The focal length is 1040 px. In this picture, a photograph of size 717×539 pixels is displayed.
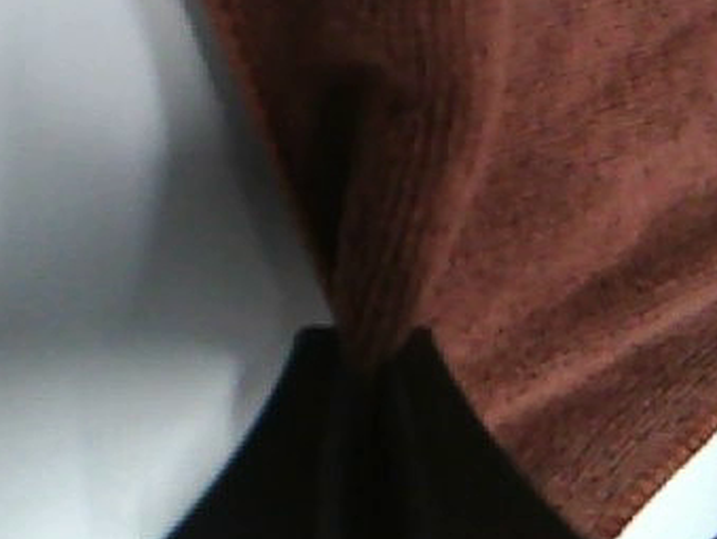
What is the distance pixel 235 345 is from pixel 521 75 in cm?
5.1

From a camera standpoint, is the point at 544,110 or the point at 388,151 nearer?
the point at 388,151

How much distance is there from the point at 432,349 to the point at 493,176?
3.7 centimetres

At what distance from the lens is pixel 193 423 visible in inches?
5.22

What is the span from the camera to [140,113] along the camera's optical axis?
10.8 centimetres

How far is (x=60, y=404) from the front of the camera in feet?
0.39

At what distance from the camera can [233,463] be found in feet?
0.30

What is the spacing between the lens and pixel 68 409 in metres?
0.12

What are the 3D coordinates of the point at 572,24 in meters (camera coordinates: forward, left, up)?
(0.141, -0.029, 0.034)

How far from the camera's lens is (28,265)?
0.352ft

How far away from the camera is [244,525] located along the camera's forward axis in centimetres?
8.1

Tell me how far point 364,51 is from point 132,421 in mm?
51

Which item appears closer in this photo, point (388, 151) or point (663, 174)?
point (388, 151)

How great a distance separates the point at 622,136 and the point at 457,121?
4.8cm

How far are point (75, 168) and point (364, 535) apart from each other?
0.05 meters

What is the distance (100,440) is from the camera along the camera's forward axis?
0.406ft

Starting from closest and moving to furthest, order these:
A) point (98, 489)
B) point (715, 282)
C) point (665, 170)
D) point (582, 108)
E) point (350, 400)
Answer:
point (350, 400), point (98, 489), point (582, 108), point (665, 170), point (715, 282)

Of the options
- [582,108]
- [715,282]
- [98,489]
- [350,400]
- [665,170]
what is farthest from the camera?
[715,282]

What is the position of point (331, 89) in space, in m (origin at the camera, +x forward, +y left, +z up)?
(0.116, 0.003, 0.020)

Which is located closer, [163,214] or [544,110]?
[163,214]

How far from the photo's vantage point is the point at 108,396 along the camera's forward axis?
122mm

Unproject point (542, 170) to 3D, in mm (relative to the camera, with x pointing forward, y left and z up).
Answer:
(148, -26, 14)

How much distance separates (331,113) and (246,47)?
0.044 feet
